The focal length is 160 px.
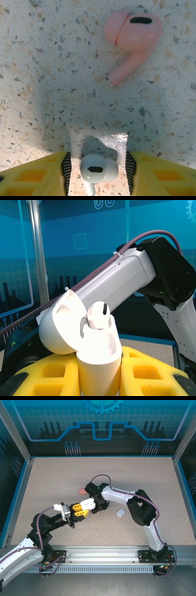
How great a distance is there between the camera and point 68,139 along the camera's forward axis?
0.09m

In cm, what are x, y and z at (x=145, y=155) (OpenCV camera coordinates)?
(2.4, 2.9, 8.2)

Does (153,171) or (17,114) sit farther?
(17,114)

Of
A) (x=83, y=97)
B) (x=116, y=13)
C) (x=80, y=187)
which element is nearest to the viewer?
(x=116, y=13)

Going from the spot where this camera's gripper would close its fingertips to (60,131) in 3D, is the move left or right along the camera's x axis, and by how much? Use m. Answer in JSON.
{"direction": "left", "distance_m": 0.022}

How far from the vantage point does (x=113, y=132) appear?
3.49 inches

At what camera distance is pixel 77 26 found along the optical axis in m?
0.07

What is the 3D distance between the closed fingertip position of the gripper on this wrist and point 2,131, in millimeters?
61

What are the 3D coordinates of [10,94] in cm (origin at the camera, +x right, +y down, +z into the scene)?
(-4.8, -0.2, 8.7)

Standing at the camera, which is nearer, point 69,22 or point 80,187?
point 69,22

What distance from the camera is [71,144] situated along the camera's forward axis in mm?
95

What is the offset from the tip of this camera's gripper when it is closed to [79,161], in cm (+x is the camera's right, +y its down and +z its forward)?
(-1.2, 0.4, 0.6)

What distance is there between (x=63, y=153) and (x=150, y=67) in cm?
6.1

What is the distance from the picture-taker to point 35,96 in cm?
8.5

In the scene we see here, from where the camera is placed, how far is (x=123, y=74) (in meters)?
0.07

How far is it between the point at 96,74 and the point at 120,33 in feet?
0.08

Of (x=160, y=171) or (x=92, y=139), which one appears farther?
(x=92, y=139)

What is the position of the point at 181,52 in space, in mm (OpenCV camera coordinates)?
(36, -20, 70)

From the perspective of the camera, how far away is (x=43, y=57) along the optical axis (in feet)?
0.25

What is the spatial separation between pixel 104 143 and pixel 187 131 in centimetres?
4.5

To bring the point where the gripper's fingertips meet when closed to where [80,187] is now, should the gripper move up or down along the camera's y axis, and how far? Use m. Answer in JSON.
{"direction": "down", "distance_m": 0.025}

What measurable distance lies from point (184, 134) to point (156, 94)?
28mm

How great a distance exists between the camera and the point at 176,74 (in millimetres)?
74

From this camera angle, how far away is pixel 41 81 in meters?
0.08

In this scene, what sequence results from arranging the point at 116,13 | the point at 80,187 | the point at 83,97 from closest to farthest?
the point at 116,13, the point at 83,97, the point at 80,187

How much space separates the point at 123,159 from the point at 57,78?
6.0cm
